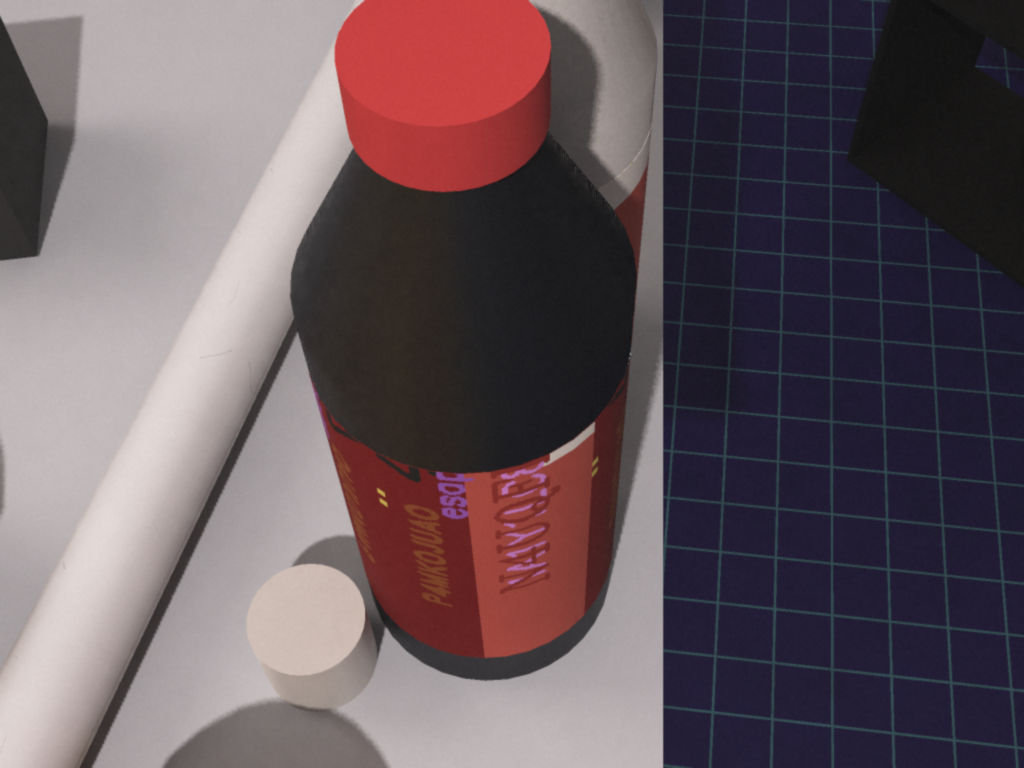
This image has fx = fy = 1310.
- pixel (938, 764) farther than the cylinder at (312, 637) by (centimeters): 93.4
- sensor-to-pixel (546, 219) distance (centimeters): 19.7
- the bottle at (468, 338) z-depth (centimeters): 20.0
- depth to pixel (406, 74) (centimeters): 17.8
